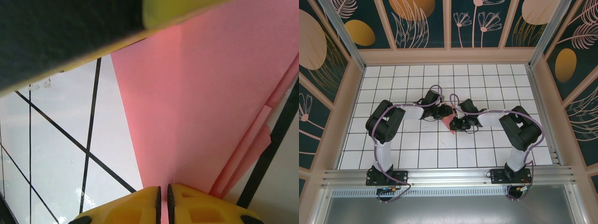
- Relative to my fingertips, how far to the side is the paper at 211,100 in metres?
= 0.017 to the right
